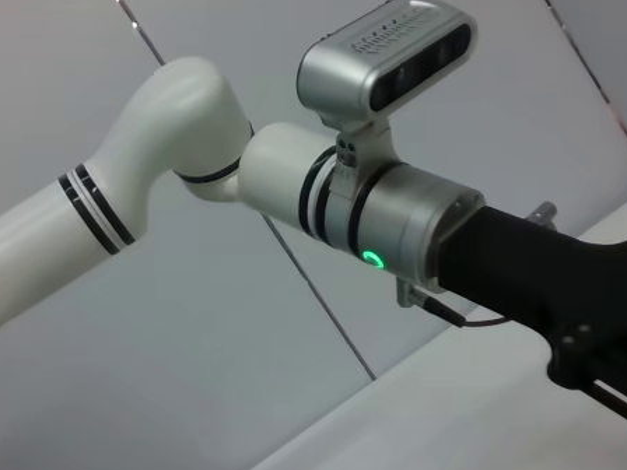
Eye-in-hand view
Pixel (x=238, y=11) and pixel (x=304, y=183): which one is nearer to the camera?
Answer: pixel (x=304, y=183)
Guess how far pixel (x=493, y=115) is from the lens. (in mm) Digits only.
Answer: 966
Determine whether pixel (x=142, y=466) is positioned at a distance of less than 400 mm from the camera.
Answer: no
